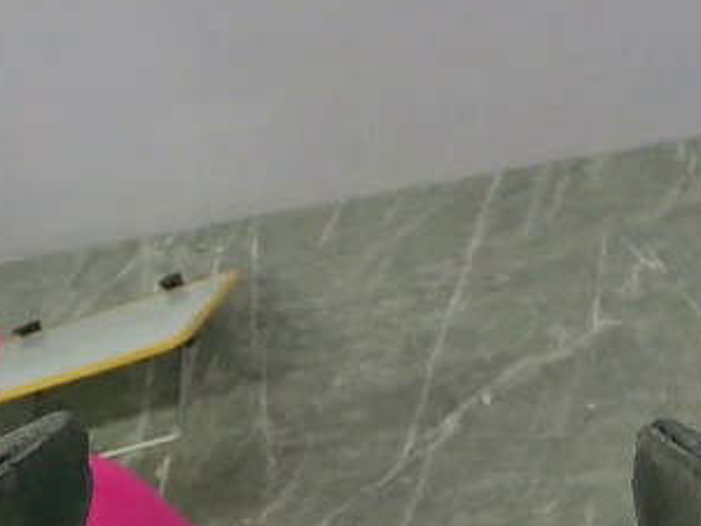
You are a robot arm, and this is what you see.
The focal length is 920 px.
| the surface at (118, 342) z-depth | 67.2 cm |
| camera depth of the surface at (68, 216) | 94.5 cm |
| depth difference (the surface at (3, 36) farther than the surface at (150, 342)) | 15.8 cm |
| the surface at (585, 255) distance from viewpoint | 74.6 cm |
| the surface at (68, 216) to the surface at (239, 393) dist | 30.8 cm |
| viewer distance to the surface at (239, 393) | 76.0 cm |
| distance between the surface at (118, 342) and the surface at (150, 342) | 5.0 cm |
